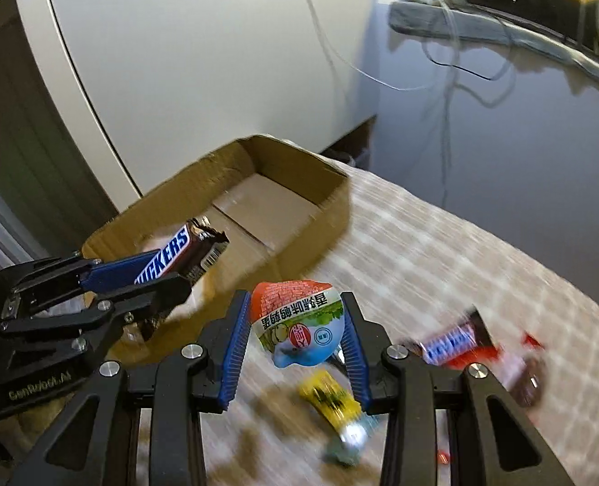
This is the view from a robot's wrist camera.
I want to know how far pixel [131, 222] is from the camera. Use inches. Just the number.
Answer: 10.7
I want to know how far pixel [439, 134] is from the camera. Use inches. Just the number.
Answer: 23.7
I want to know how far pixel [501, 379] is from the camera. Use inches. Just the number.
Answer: 6.5
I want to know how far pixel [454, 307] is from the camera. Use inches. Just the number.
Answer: 8.5
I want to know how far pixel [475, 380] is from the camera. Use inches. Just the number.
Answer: 2.4
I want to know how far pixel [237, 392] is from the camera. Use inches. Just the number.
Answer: 7.7
